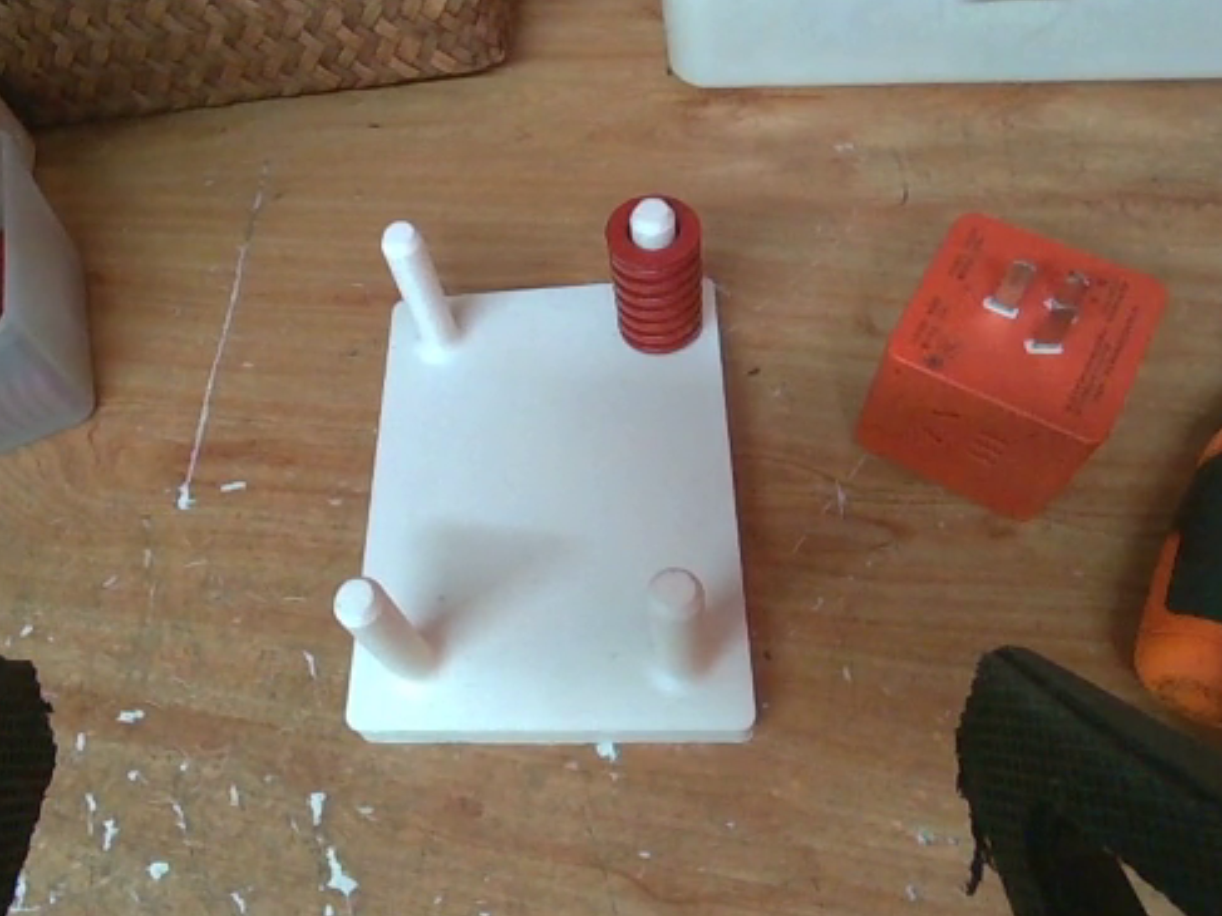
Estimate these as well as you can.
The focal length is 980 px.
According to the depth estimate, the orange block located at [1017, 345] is 26.8 centimeters from the camera.
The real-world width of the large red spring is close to 2.7 centimeters.
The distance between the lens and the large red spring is 30.0 centimeters.
